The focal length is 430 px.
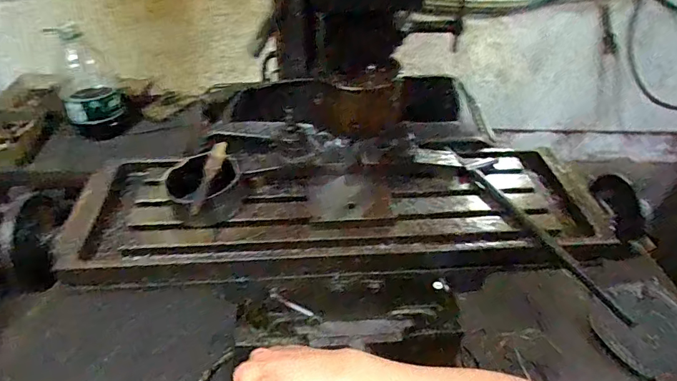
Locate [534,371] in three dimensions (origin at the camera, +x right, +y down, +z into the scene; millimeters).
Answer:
(623, 574, 1378)

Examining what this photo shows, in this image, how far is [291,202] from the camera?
0.708 metres

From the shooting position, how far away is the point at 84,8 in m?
1.625

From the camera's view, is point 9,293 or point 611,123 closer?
point 9,293

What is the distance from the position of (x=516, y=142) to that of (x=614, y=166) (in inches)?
20.64

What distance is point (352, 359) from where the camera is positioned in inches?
14.36

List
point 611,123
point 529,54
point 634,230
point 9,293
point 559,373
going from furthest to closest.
point 611,123
point 529,54
point 9,293
point 559,373
point 634,230

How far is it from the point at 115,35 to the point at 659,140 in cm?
240.0

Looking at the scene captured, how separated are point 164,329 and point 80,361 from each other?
319 mm

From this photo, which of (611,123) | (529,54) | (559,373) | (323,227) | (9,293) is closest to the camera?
(323,227)

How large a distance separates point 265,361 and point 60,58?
1.387 m

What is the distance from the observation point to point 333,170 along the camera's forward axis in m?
0.695

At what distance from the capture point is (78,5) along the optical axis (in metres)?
1.628

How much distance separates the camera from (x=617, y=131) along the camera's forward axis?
212.4 cm

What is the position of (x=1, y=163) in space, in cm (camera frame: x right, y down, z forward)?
(-110.5, -8.7, 142.5)

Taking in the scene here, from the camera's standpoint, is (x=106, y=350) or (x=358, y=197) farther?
(x=106, y=350)

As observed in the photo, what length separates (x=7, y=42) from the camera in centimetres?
173.6

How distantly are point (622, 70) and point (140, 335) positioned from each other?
201.9 cm

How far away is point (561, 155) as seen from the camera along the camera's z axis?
216.1cm

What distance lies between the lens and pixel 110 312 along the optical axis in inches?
54.30

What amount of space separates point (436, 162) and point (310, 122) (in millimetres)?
221

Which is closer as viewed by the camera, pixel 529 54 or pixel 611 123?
pixel 529 54

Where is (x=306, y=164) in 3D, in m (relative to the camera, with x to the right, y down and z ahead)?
(-0.051, -0.042, 0.702)
